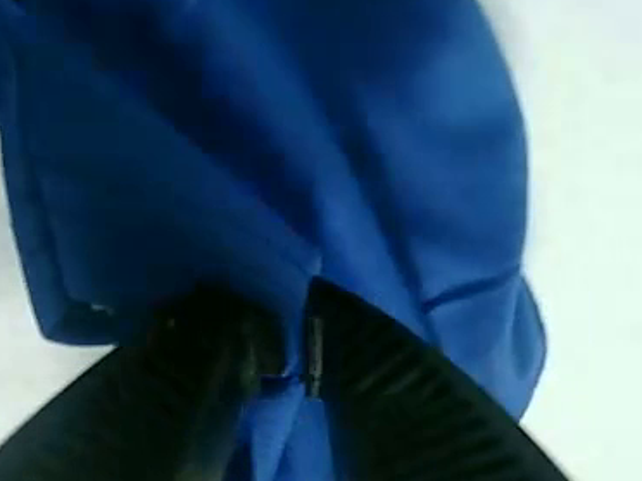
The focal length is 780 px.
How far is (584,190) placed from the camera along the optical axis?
0.672 ft

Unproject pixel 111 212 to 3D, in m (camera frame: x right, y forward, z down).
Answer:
(-0.037, 0.138, -0.005)

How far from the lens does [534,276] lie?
8.29 inches

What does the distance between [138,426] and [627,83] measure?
154 millimetres

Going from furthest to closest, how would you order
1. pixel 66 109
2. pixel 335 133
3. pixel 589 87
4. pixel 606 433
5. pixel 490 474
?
pixel 606 433 → pixel 589 87 → pixel 335 133 → pixel 66 109 → pixel 490 474

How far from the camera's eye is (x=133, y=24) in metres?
0.139

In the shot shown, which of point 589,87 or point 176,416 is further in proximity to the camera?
point 589,87

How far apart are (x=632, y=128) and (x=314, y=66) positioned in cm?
9.5

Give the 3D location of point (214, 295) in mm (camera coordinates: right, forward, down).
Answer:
(-17, 129, 9)

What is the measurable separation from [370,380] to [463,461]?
0.065 feet

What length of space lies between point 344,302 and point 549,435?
133mm

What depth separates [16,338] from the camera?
0.578ft

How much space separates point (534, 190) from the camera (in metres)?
0.200

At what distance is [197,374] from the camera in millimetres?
108

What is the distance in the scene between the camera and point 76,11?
0.136 meters

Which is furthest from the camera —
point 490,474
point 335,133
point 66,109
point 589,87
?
point 589,87

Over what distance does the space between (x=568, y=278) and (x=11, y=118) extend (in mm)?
149

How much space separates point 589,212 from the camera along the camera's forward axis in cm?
20.8

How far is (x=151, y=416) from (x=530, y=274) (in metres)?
0.136

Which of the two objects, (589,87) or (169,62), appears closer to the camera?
(169,62)

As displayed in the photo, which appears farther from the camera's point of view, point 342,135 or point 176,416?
point 342,135

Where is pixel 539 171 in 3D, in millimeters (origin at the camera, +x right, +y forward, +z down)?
(56, 198, -18)

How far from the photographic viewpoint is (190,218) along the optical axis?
138 mm
